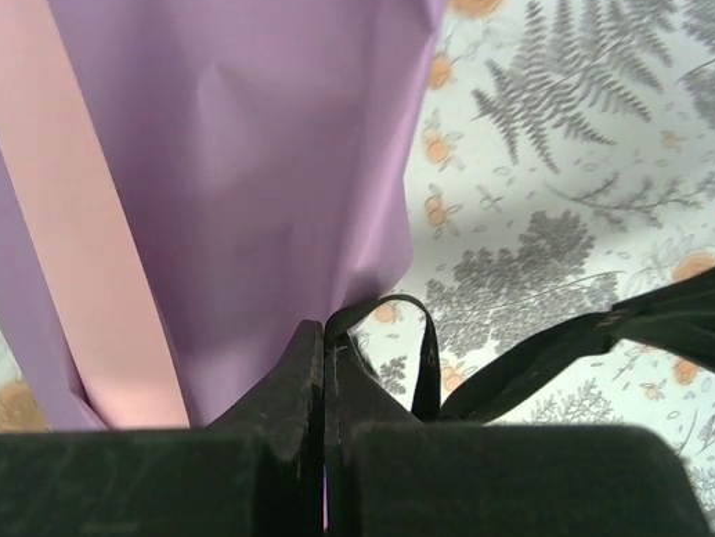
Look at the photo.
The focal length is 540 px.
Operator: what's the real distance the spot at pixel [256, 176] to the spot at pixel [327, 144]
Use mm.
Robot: 36 mm
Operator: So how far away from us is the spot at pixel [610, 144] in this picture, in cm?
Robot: 34.0 cm
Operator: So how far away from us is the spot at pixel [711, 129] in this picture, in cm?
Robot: 36.0 cm
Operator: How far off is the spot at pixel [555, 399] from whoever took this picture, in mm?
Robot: 339 mm
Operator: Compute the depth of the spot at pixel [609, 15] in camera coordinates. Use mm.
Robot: 335 mm
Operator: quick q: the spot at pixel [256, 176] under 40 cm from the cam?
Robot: Yes
